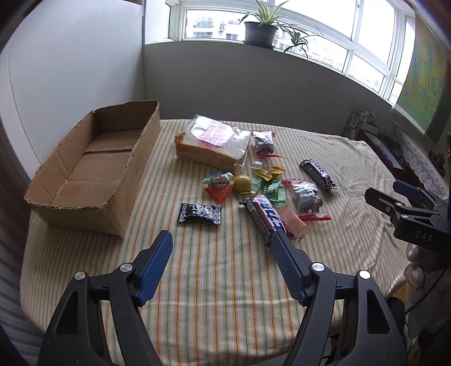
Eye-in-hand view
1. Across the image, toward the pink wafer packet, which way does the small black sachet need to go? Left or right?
right
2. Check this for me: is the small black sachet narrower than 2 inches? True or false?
True.
